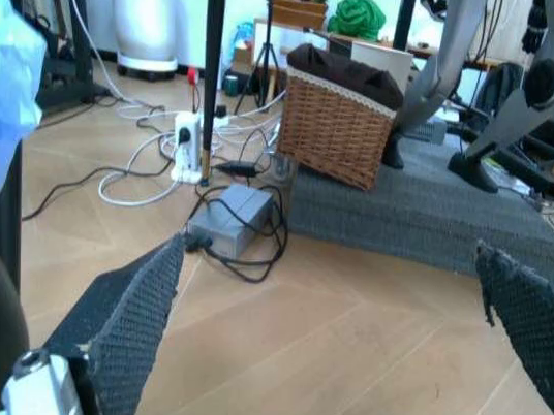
* **the wicker basket located at column 334, row 130 real-world length:** 11 in.
